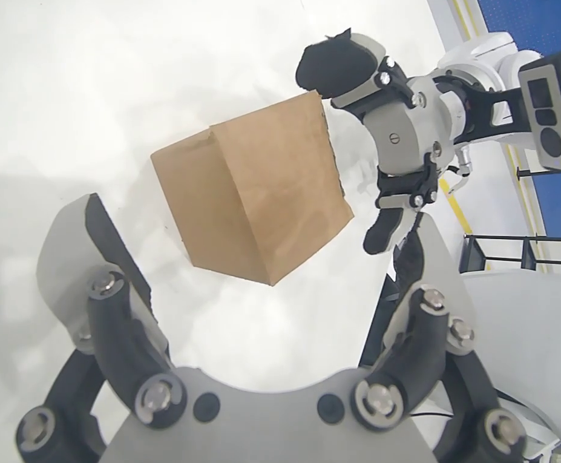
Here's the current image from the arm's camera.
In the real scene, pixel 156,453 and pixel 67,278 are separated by 49 mm, point to point.
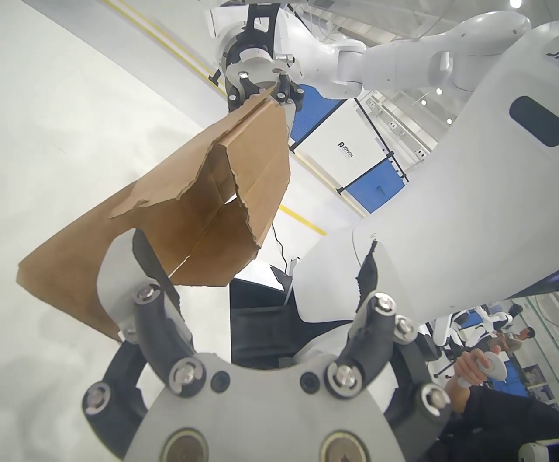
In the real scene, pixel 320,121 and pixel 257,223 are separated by 3487 mm, point to point.
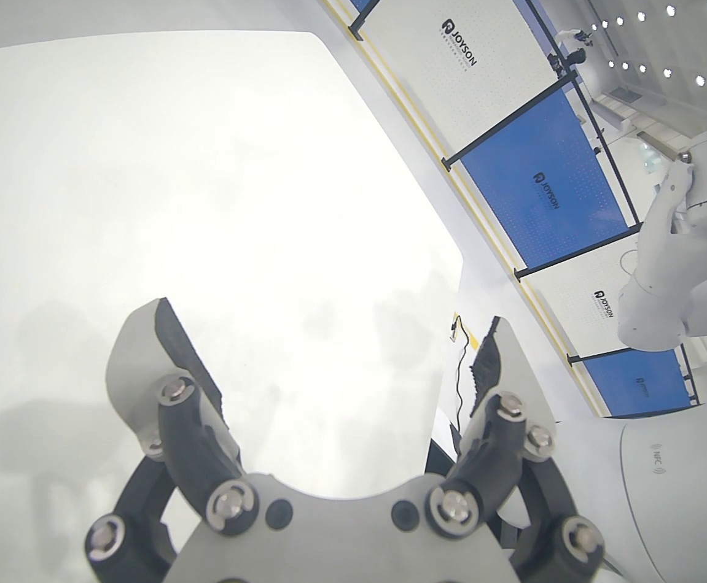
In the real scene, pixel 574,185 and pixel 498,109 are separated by 954 mm, point to point.
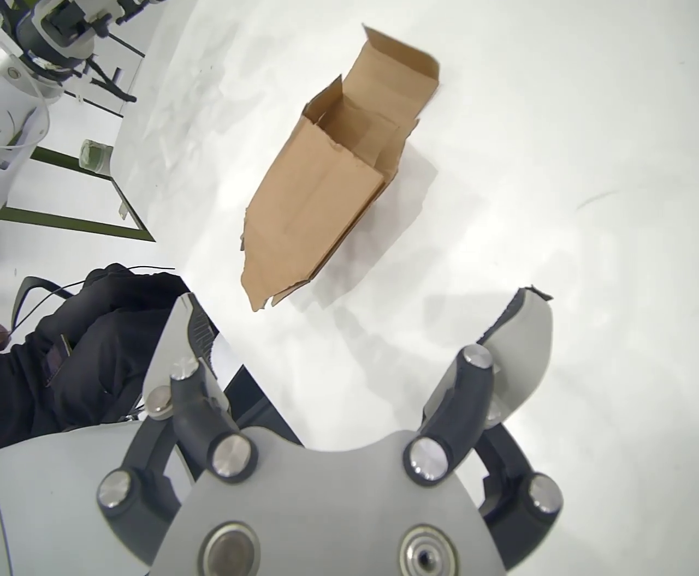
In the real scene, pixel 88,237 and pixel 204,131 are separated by 2436 mm, point to point.
